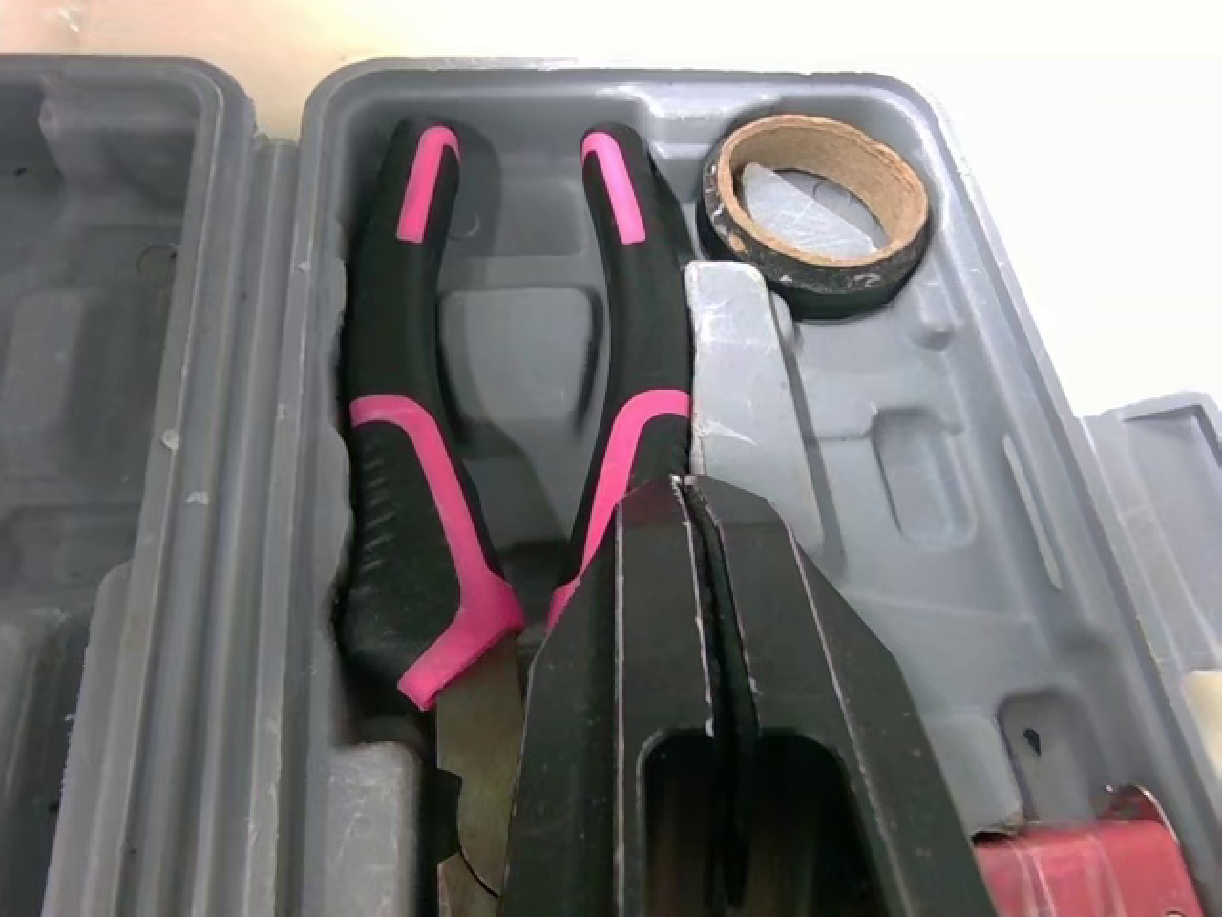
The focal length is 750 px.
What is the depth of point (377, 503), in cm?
9.5
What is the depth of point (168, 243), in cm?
11.7
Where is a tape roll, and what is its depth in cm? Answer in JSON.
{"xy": [825, 287], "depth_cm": 12.1}
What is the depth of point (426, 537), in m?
0.093
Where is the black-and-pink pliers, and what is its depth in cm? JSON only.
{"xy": [430, 616], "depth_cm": 8.7}
